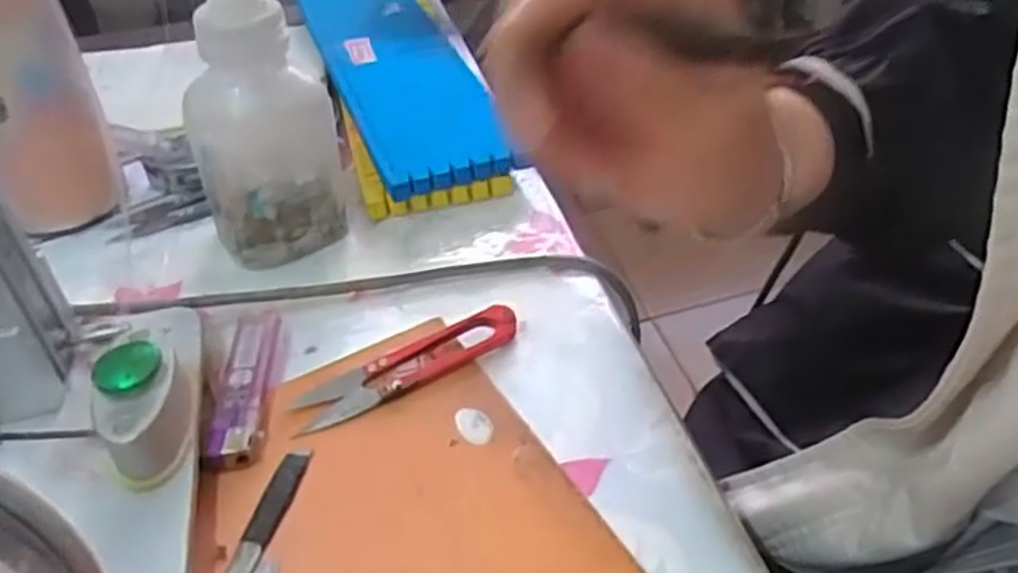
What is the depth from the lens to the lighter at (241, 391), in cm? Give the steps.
Edge pixels: (257, 313), (225, 469)
Real size across the line of sight ≈ 6.7 cm
Apparent size = sqrt((257 - 225)^2 + (469 - 313)^2) = 159 px
Focal length ≈ 840 px
Distance = focal length * real size / apparent size = 840 * 6.7 / 159 = 35.4 cm
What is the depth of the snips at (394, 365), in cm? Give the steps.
Edge pixels: (301, 430), (517, 327)
Real size across the line of sight ≈ 10.2 cm
Apparent size = sqrt((517 - 301)^2 + (430 - 327)^2) = 239 px
Distance = focal length * real size / apparent size = 840 * 10.2 / 239 = 35.8 cm
